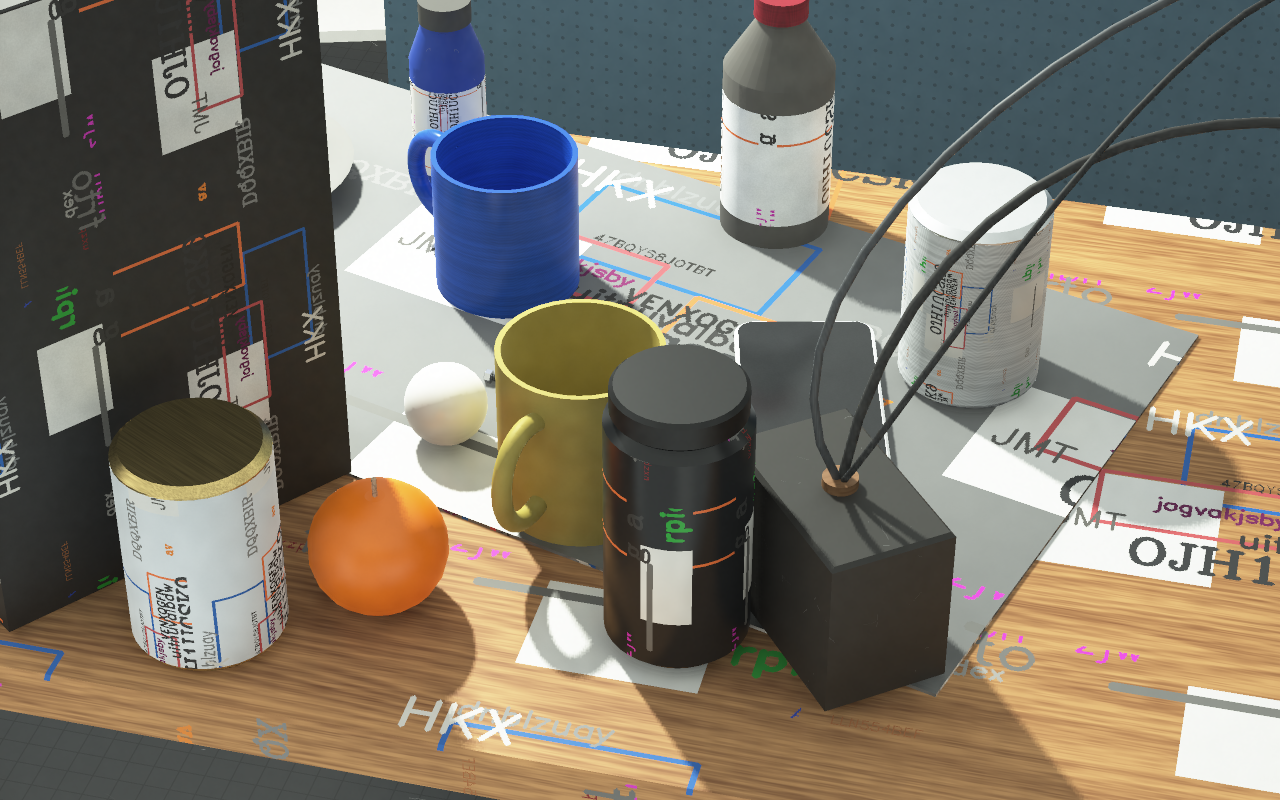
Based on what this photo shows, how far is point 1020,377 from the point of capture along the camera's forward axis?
150.8 cm

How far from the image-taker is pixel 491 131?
159.7cm

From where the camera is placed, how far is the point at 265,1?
1290 millimetres

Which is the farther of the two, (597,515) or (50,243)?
(597,515)

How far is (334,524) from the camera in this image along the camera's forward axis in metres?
1.35

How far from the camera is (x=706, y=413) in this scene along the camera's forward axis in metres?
1.27

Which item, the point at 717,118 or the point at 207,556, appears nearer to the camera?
the point at 207,556

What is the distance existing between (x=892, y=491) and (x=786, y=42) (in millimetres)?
345

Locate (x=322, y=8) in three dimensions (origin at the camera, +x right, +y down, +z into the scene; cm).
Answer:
(-33.6, -41.4, 307.2)

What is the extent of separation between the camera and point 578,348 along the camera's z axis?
145.2 centimetres

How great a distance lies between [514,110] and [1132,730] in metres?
0.91

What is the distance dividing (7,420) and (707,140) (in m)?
0.85

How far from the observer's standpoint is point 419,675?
4.436ft

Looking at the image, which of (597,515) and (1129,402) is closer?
(597,515)

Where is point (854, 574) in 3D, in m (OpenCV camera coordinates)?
(0.095, 0.077, 1.284)

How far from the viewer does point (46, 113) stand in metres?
1.24

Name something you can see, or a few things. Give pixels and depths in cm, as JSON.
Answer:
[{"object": "bottle", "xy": [777, 129], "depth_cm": 158.8}]

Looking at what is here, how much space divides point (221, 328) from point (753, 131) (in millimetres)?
362
